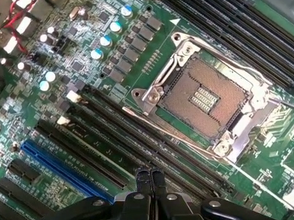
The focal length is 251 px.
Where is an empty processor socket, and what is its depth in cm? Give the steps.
Pixel: (202, 99)
Edges: (175, 78), (233, 119)
Apparent size = √((233 - 175)² + (119 - 78)²) = 71 px
Physical size ≈ 5.8 cm
Distance = focal length × physical size / apparent size = 251 × 5.8 / 71 = 20.5 cm
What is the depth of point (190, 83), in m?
0.202
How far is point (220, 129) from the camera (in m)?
0.202
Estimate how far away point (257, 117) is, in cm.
19.3
